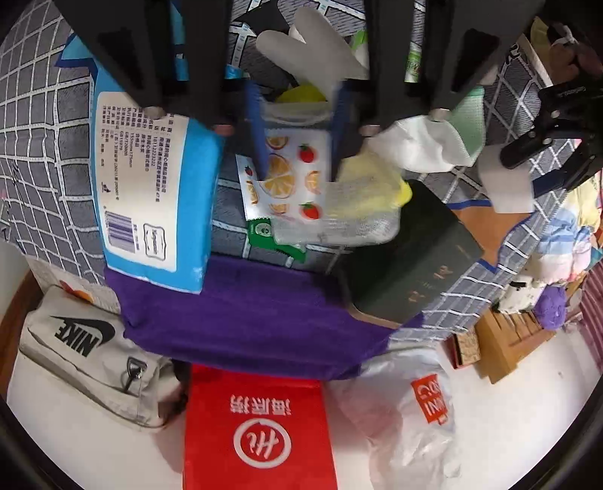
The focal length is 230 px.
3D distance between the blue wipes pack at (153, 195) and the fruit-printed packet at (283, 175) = 7.6 cm
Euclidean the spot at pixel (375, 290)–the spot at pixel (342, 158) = 11.8 cm
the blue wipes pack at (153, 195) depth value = 11.3 cm
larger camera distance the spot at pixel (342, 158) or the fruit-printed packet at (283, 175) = the fruit-printed packet at (283, 175)
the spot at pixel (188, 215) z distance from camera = 12.4 cm
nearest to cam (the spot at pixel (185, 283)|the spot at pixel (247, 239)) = the spot at pixel (185, 283)
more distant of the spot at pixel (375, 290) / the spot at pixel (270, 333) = the spot at pixel (270, 333)
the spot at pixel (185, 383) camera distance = 29.5 cm
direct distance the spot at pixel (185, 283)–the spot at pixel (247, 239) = 7.1 cm
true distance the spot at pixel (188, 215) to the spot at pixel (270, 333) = 22.8 cm
